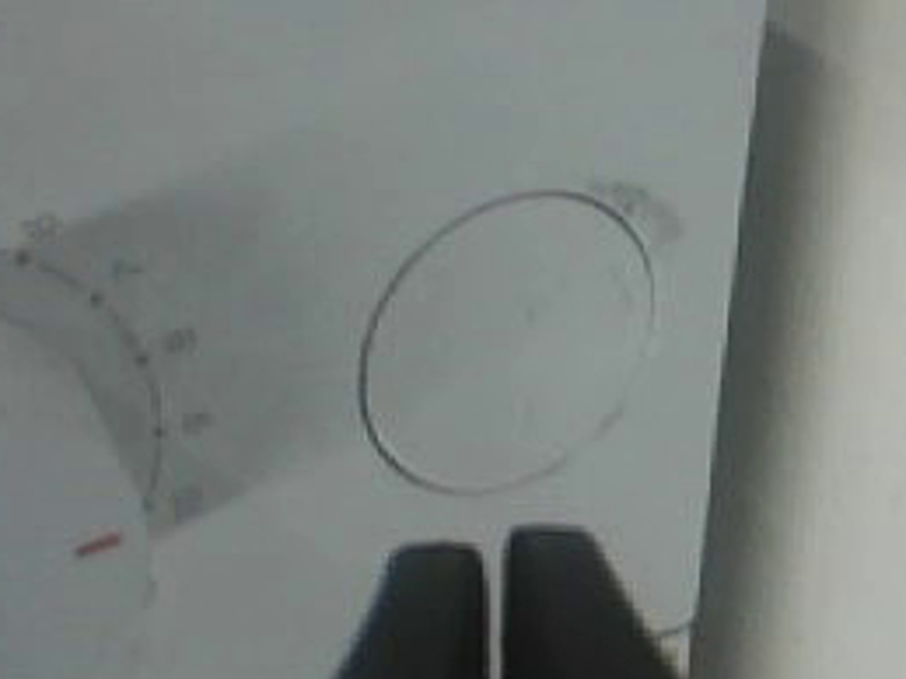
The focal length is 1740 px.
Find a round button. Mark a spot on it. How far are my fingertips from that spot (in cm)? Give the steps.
Where the fingertips would meet: at (459, 665), depth ≈ 12.0 cm
Round button: at (508, 344), depth ≈ 17.6 cm
Ahead = object depth − fingertip depth = 17.6 − 12.0 = 5.6 cm
Right of the fingertips ≈ 0.5 cm
Down from the fingertips ≈ -1.8 cm
Distance = √(ahead² + right² + down²) = √(5.6² + 0.5² + (-1.8)²) = 5.9 cm
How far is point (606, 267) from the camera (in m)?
0.18
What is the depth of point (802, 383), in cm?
21.0
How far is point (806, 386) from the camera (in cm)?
21.0
